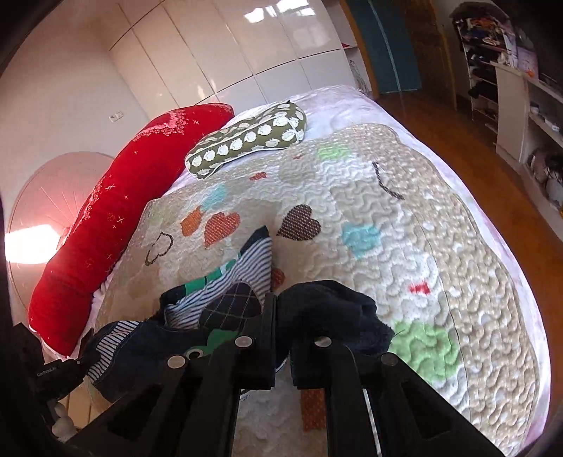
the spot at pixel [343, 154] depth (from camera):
16 inches
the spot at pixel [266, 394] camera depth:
7 inches
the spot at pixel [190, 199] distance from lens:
23 inches
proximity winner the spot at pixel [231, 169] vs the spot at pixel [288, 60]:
The spot at pixel [231, 169]
